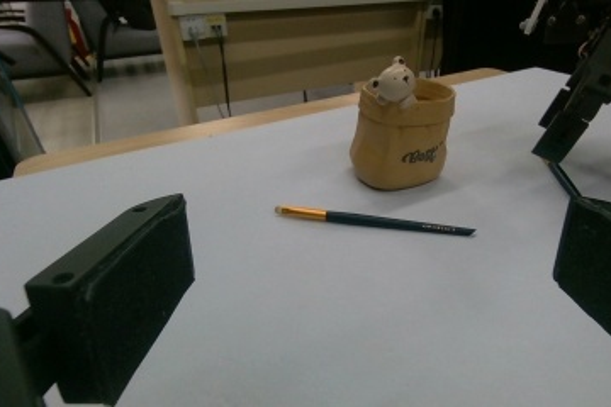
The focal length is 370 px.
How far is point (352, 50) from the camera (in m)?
1.755
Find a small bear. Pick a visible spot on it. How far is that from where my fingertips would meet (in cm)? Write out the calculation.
Where the fingertips would meet: at (367, 210), depth ≈ 11.2 cm
Small bear: at (392, 85), depth ≈ 26.3 cm
Forward = object depth - fingertip depth = 26.3 - 11.2 = 15.1 cm
Right of the fingertips ≈ 3.2 cm
Down from the fingertips ≈ -8.6 cm
Straight-line distance = √(forward² + right² + down²) = √(15.1² + 3.2² + (-8.6)²) = 17.7 cm
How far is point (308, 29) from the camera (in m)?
1.611
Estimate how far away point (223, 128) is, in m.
0.495
